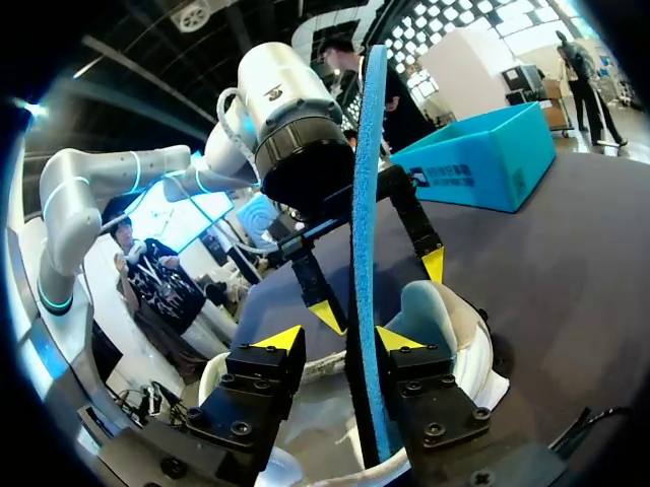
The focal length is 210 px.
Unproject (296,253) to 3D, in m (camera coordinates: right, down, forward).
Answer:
(-0.040, 0.003, 0.194)

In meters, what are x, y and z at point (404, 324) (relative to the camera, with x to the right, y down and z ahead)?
(0.041, 0.047, 0.126)

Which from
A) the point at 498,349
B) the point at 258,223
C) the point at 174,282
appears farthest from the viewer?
the point at 258,223

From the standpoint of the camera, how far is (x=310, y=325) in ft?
1.204

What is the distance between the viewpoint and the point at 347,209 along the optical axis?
0.181 meters

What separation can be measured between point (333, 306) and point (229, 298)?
3.917m

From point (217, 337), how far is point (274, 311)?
1.137 meters

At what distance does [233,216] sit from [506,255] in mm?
3954

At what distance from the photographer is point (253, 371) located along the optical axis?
7.1 cm

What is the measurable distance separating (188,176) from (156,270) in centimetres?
119.0

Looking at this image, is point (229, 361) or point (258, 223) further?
point (258, 223)

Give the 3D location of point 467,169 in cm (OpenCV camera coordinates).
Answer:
(23.2, -14.4, 31.8)

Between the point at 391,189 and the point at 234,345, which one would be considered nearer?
the point at 391,189

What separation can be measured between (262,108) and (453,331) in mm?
237

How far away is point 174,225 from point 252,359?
6.153 feet

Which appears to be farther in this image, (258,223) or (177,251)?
(258,223)

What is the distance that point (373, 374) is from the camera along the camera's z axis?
6.8 cm

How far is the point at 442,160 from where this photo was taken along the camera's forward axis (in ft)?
1.208

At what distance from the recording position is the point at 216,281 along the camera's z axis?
3612mm

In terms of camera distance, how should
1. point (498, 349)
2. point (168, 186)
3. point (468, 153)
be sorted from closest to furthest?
point (498, 349) → point (468, 153) → point (168, 186)

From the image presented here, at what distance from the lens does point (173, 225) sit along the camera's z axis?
1.370 m

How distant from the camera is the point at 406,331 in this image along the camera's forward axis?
125 millimetres

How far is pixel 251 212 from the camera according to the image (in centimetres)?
287.1
